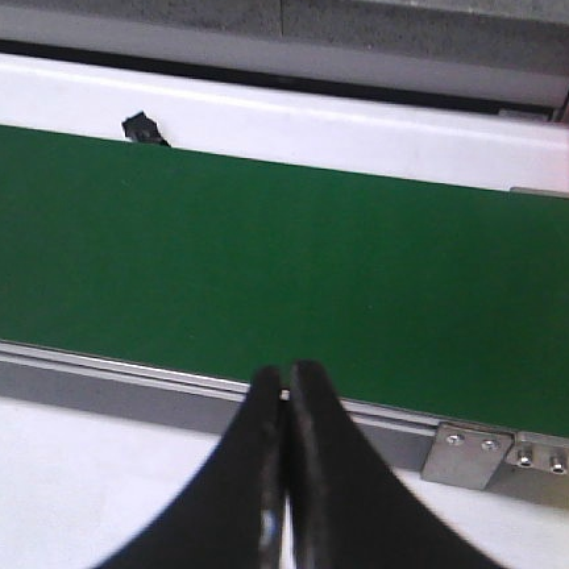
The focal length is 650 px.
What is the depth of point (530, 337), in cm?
31.7
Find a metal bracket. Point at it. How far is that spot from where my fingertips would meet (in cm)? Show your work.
Where the fingertips would meet: at (302, 415), depth ≈ 11.7 cm
Metal bracket: at (466, 456), depth ≈ 30.8 cm
Forward = object depth - fingertip depth = 30.8 - 11.7 = 19.1 cm
Right of the fingertips ≈ 8.2 cm
Down from the fingertips ≈ 7.1 cm
Distance = √(forward² + right² + down²) = √(19.1² + 8.2² + 7.1²) = 22.0 cm
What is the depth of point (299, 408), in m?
0.095
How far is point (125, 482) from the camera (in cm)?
34.5
